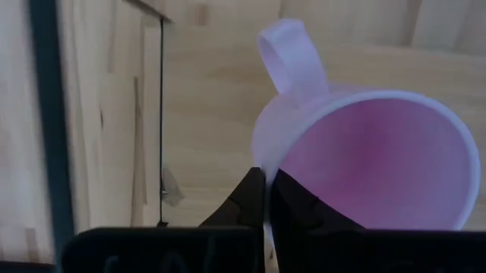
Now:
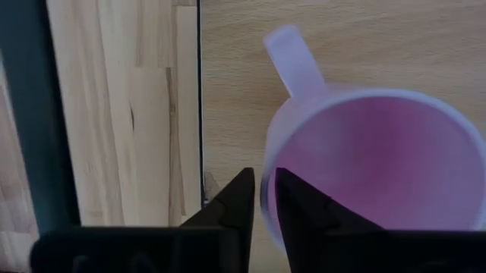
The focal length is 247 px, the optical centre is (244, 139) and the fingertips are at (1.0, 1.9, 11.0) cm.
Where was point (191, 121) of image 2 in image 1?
[155, 123]
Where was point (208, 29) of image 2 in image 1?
[171, 51]
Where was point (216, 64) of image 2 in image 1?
[177, 79]
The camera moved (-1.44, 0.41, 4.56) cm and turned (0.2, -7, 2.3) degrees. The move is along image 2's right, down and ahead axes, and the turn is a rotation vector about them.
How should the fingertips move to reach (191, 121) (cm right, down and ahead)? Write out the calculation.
Match in image 1: (155, 123)
Lens distortion: small
Corrected for the turn = (155, 123) rotated by (-0.2, 7, -2.3) degrees = (187, 127)
Shift in y = 127 - 121 = 6 px, too small to triangulate
Depth by eye ≈ 23.6 cm
Right of the camera = (x - centre x) × depth / focal length = (191 - 244) × 23.6 / 247 = -5.1 cm
Down from the camera = (y - centre y) × depth / focal length = (121 - 139) × 23.6 / 247 = -1.7 cm
From the fingertips = (right, down, depth) - fingertips = (-5.1, -1.7, 23.6) - (1.0, 1.9, 11.0) = (-6.1, -3.6, 12.6) cm
Between the fingers? no
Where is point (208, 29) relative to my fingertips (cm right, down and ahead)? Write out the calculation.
Match in image 1: (171, 51)
Lens distortion: small
Corrected for the turn = (171, 51) rotated by (-0.2, 7, -2.3) degrees = (200, 57)
Shift in y = 57 - 29 = 28 px
Pixels from centre = 57 - 139 = -82 px
Depth = (focal length × move down - pixels from centre × move ahead) / shift = (247 × 0.41 - (-82) × 4.56) / 28 = (101.27 - (-373.92)) / 28 = 475.19 / 28 = 17.0 cm
Right of the camera = (x - centre x) × depth / focal length = (208 - 244) × 17.0 / 247 = -2.5 cm
Down from the camera = (y - centre y) × depth / focal length = (29 - 139) × 17.0 / 247 = -7.6 cm
From the fingertips = (right, down, depth) - fingertips = (-2.5, -7.6, 17.0) - (1.0, 1.9, 11.0) = (-3.5, -9.5, 6.0) cm
Between the fingers? no
